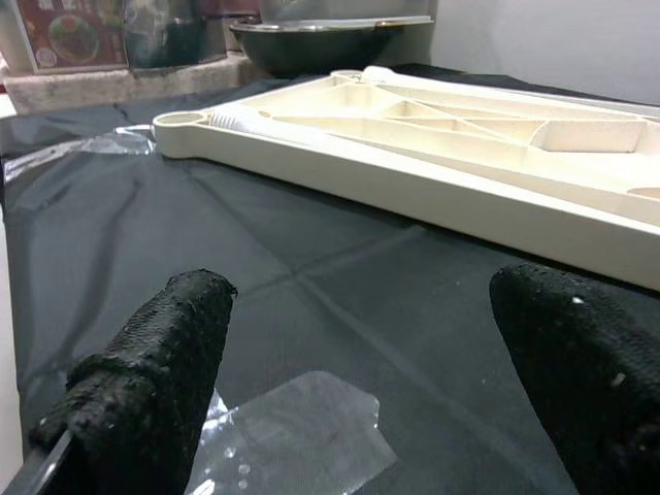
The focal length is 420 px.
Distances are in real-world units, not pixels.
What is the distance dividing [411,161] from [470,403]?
20.3 centimetres

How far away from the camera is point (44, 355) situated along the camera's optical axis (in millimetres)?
200

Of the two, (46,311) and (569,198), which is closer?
(46,311)

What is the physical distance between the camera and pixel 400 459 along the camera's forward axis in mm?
158

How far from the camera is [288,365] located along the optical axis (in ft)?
0.647

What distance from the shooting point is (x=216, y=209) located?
0.336 meters

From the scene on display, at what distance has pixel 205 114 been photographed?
453mm

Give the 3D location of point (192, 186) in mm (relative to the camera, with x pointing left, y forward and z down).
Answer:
(128, 377, -52)

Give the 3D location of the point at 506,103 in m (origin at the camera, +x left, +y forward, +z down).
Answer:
(-0.207, 0.504, -0.169)

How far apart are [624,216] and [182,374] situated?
0.299 metres

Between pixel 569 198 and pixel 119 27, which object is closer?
pixel 569 198

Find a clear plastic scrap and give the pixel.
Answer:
(300, 423)

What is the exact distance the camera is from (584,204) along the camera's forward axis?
288 millimetres

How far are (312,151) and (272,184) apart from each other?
2.13 inches

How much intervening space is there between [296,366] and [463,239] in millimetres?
163

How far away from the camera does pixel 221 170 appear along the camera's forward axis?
16.11 inches

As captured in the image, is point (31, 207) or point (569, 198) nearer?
point (569, 198)

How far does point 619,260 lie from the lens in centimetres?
25.0
